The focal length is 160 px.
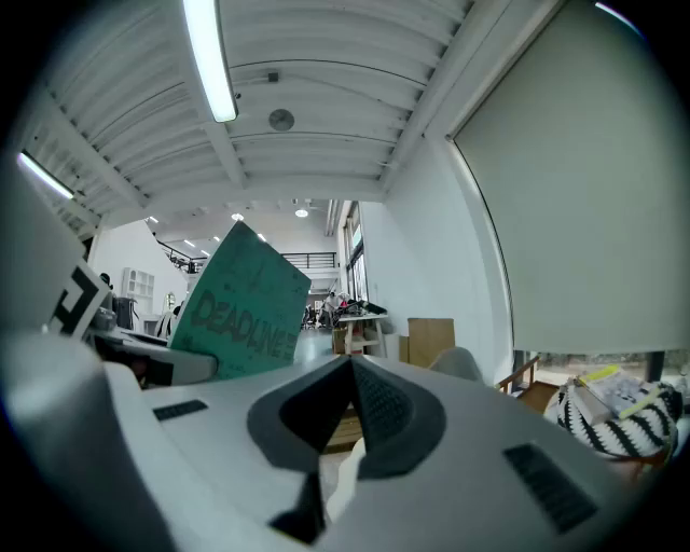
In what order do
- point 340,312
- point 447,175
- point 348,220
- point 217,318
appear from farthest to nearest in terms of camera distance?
1. point 348,220
2. point 340,312
3. point 447,175
4. point 217,318

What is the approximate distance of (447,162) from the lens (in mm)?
1009

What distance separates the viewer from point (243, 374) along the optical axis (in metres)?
0.162

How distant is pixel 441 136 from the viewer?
1.097 m

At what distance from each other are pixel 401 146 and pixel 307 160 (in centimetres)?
108.1

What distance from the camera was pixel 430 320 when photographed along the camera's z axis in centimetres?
133.9

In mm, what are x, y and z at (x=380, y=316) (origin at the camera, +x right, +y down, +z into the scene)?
(353, 479, 1935)

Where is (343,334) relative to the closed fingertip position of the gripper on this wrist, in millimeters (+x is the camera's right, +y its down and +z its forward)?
(-129, 981, 2717)

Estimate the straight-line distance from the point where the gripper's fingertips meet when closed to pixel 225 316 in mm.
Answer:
150

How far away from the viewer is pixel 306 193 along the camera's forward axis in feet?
6.279

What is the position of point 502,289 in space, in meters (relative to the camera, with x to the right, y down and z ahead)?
(0.990, 0.081, 0.835)

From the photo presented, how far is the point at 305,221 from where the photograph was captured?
7075 mm

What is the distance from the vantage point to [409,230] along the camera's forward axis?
5.479ft

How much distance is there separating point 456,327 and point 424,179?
52.37 inches

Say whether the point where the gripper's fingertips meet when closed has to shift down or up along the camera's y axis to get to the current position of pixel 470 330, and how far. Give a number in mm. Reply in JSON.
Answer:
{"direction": "down", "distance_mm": 311}

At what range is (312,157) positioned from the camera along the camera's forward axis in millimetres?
1640

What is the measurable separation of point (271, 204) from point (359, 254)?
15.269 ft

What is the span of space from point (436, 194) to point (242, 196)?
218.9cm

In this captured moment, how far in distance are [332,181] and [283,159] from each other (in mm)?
685

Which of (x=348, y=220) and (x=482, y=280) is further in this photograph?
(x=348, y=220)

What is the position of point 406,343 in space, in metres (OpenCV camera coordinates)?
(0.616, 0.731, 1.674)

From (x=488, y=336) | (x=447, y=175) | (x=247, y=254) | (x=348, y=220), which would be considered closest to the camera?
(x=247, y=254)

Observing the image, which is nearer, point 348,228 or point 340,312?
point 340,312

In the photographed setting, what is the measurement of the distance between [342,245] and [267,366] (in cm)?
677.2

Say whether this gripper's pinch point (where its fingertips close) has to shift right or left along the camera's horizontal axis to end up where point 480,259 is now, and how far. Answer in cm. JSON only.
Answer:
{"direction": "right", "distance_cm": 81.5}

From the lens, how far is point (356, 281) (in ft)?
16.755

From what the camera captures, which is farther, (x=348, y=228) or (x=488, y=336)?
(x=348, y=228)
